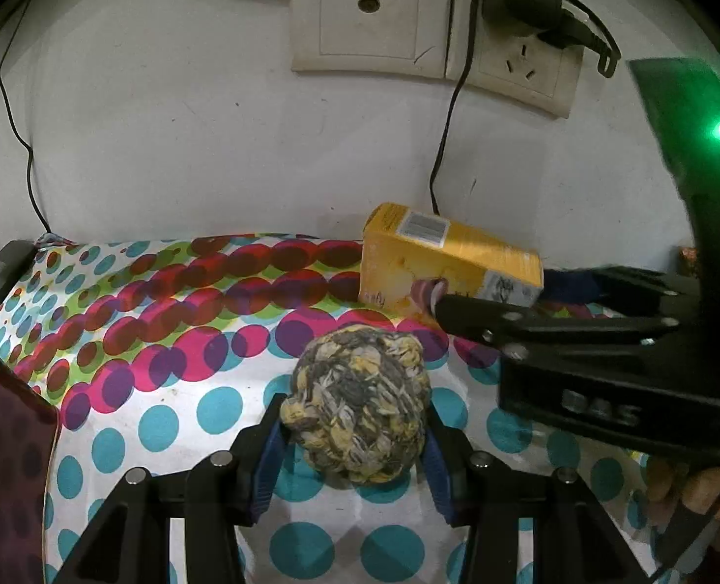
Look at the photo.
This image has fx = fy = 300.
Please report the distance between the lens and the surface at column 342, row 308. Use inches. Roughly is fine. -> Estimated at 7 inches.
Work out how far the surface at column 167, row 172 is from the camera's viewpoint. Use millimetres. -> That's 177 millimetres.
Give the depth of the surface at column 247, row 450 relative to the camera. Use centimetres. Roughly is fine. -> It's 8 centimetres away.
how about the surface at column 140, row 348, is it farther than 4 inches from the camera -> yes
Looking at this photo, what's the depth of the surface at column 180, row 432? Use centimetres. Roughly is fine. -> Maybe 11 centimetres.
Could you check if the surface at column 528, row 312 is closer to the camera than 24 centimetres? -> yes
